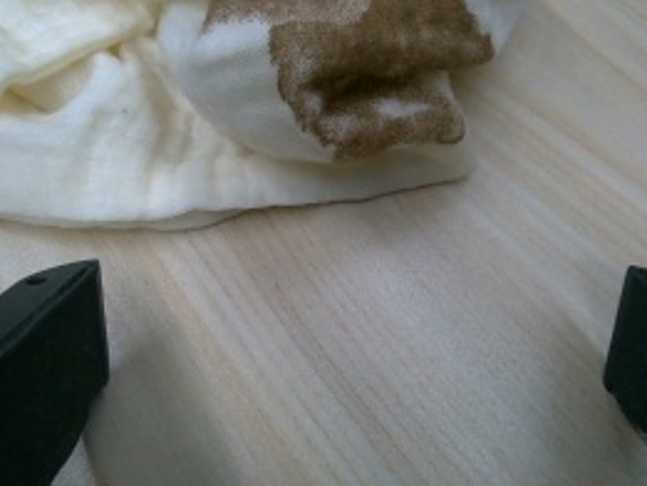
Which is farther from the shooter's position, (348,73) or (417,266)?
(417,266)

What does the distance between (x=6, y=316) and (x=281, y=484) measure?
0.171ft

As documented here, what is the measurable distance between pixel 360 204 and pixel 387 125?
3.3 cm

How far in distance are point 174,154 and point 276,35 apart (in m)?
0.04

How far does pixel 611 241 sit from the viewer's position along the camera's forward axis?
112mm

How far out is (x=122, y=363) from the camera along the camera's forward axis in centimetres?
9.7

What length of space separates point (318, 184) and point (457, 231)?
3.0 centimetres

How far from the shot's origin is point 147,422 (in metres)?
0.09

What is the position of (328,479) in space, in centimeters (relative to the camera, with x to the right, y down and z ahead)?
(0.1, 3.9, 8.9)

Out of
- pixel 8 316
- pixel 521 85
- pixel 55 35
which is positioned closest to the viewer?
pixel 8 316

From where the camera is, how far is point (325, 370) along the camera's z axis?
0.10 m

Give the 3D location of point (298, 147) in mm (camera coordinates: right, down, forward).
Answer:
(-4, -15, 86)

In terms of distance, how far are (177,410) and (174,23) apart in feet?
0.21

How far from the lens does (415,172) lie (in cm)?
11.5

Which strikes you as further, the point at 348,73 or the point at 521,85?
the point at 521,85

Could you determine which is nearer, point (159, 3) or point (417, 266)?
point (159, 3)

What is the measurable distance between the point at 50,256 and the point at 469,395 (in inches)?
3.36

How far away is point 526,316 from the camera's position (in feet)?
0.34

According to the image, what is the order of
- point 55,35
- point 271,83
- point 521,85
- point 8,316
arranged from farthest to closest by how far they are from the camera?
point 521,85 → point 55,35 → point 271,83 → point 8,316

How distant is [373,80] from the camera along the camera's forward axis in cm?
8.5

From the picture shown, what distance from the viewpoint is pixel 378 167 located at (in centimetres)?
11.3

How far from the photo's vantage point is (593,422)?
95mm

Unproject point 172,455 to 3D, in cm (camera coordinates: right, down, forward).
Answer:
(-2.6, 3.6, 9.1)
